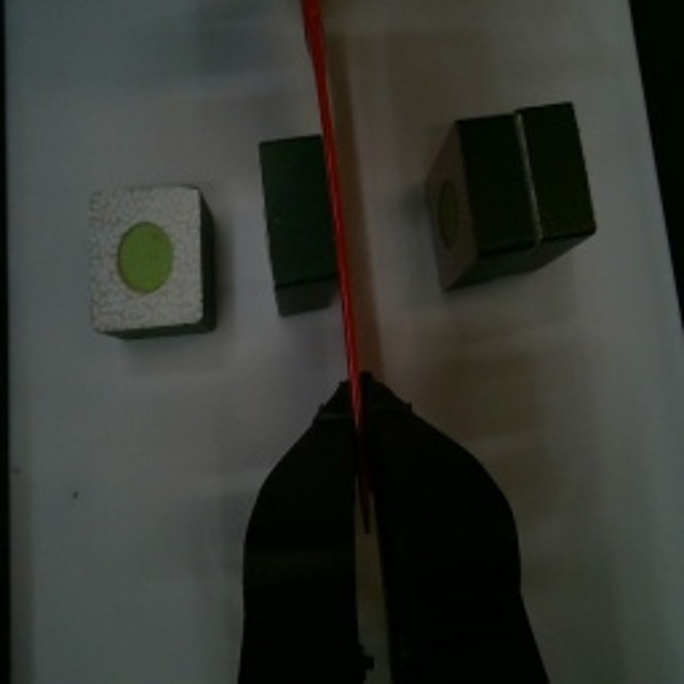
From where this photo was taken, how far away is the spot at [233, 281] (millimeters)?
Answer: 152 mm
Point to a white board.
Answer: [161, 455]
